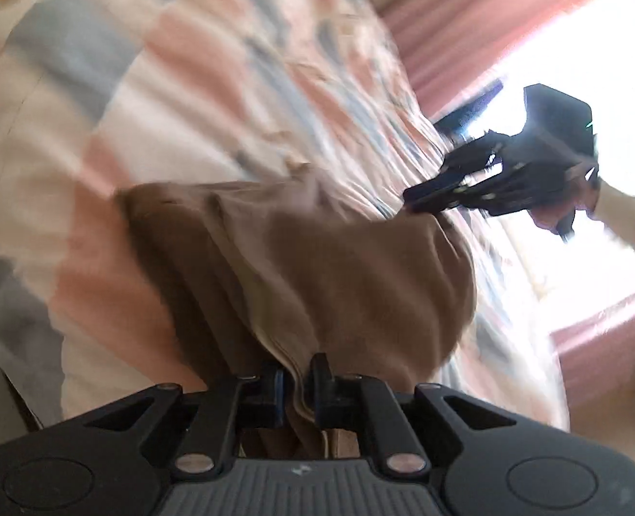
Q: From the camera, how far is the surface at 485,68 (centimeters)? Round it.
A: Maybe 161 centimeters.
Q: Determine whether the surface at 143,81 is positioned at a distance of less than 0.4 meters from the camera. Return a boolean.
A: True
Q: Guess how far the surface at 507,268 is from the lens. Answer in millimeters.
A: The surface at 507,268 sits about 1196 millimeters away.
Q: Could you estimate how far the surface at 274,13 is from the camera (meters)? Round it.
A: I'd estimate 0.58 meters.
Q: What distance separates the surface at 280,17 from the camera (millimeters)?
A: I'd estimate 597 millimeters.
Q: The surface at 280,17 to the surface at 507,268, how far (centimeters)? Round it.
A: About 109 centimeters, straight-line.
